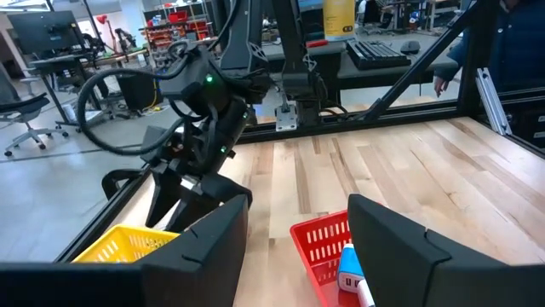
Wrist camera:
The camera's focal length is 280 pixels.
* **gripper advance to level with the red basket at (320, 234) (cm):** 16.4
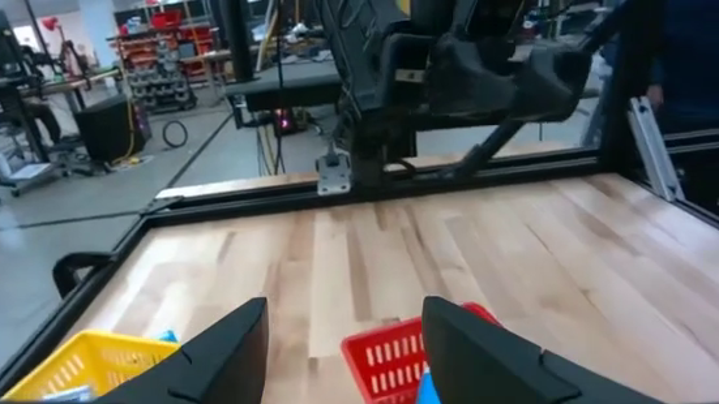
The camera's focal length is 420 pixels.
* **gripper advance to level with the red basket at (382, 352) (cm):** 16.3
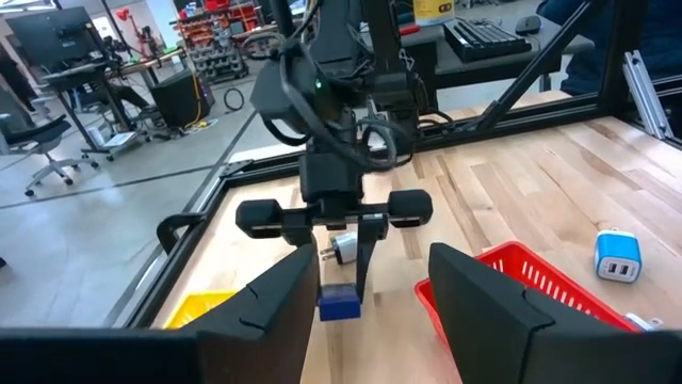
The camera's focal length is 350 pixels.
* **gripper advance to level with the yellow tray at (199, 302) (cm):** 20.1
